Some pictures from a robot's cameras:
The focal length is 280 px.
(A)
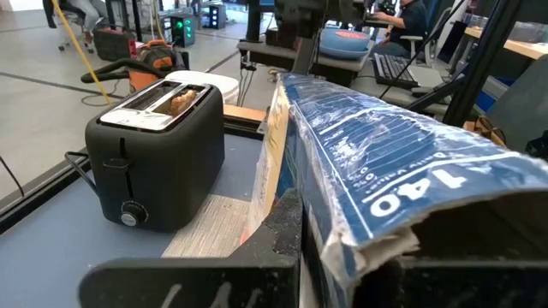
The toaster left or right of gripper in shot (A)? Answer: left
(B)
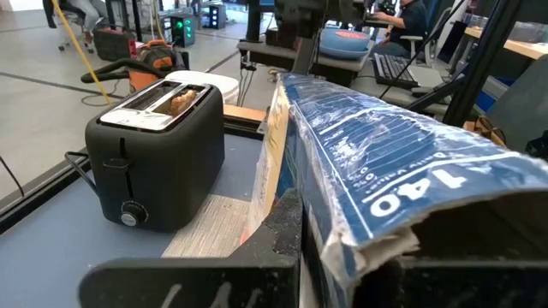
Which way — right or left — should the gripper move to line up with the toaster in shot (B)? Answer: left
